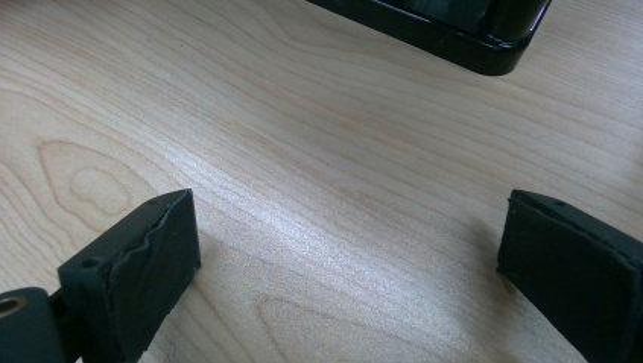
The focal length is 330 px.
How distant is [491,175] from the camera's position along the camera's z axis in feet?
0.36

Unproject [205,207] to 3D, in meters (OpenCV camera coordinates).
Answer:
(-0.037, 0.008, 0.105)

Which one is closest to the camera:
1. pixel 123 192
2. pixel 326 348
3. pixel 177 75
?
pixel 326 348

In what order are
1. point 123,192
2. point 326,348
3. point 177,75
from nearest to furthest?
point 326,348 < point 123,192 < point 177,75

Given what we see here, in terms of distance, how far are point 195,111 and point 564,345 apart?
0.447 ft

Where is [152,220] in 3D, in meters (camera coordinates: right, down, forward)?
(-0.034, 0.008, 0.066)

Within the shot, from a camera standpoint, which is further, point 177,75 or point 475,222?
point 177,75

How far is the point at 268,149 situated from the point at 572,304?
0.302 feet

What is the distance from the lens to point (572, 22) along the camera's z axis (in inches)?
5.79

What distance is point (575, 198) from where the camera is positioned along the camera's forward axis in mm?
106

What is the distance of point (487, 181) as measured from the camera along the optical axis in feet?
0.36

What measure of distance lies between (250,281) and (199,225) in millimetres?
24

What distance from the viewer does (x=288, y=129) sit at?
0.391 feet

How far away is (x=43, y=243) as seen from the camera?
3.91 inches

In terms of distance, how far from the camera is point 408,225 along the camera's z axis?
0.336ft

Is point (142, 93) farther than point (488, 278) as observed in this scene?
Yes

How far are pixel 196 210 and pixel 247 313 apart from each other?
3.6 centimetres

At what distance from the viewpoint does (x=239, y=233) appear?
101mm

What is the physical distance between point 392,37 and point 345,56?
24 millimetres

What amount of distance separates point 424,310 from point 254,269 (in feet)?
0.16

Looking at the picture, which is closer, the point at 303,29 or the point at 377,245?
the point at 377,245

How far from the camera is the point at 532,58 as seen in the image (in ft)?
0.45

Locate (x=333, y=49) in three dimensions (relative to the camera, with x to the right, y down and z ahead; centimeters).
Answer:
(0.5, -5.5, 13.8)
